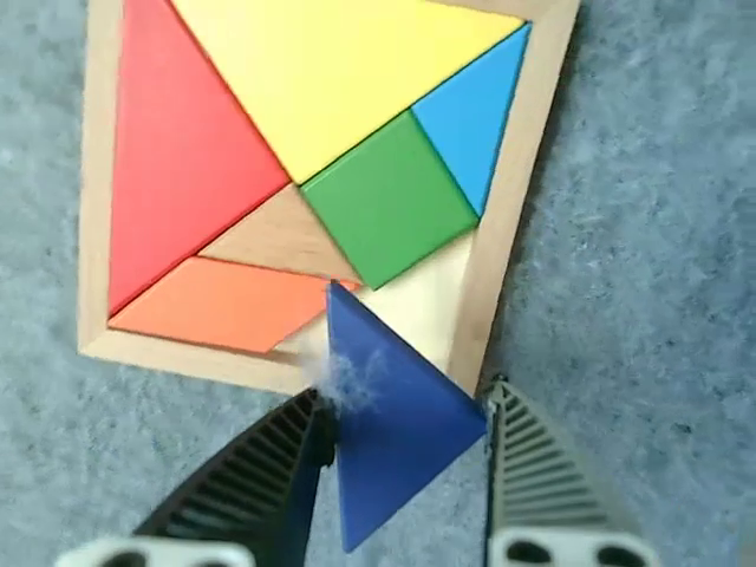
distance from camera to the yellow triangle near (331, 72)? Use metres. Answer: It's 0.128 m away.
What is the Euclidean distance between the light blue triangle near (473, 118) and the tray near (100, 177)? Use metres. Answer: Roughly 0.099 m in a straight line.
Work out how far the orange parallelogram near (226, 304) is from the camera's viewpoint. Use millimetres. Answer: 151 mm.
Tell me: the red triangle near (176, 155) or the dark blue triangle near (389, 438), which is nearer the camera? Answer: The nearer one is the dark blue triangle.
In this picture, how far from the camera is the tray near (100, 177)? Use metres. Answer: That's 0.143 m.
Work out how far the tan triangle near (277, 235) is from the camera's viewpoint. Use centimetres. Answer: Roughly 14.3 cm from the viewpoint.
